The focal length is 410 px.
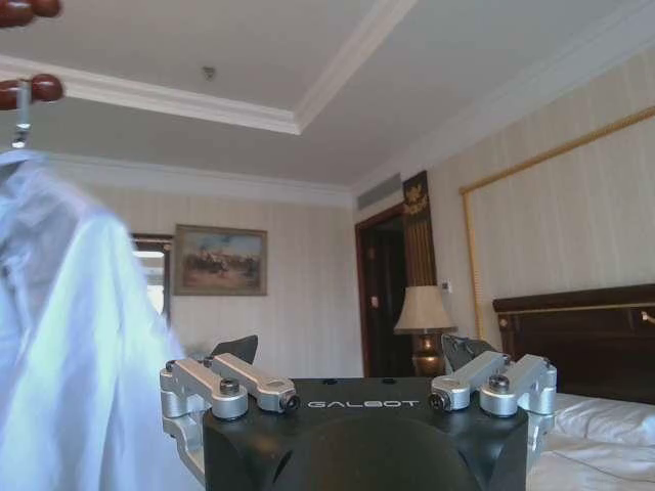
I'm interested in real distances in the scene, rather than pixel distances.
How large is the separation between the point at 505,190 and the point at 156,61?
88.89 inches

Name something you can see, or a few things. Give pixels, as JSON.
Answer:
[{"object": "wire hook", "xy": [20, 121]}]

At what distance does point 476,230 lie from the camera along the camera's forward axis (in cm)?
277.7

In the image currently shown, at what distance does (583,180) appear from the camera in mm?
2118

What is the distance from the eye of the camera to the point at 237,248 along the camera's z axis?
369.5 cm

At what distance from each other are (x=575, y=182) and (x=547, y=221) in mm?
256

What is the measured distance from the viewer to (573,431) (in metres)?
1.650

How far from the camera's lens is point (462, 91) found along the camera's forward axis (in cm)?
259.9

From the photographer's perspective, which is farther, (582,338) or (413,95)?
(413,95)

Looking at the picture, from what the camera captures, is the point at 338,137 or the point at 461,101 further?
the point at 338,137

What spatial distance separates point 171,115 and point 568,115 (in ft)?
7.964

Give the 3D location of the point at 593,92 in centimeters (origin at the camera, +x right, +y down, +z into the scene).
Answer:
(138.0, -83.1, 209.7)

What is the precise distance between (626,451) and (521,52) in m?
2.014

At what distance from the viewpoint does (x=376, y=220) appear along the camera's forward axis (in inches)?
152.95

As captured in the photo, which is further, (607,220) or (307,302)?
(307,302)

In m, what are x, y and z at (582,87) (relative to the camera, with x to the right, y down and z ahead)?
(1.359, -0.879, 2.148)

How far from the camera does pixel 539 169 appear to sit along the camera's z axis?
7.718 ft

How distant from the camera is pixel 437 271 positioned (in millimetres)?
3112
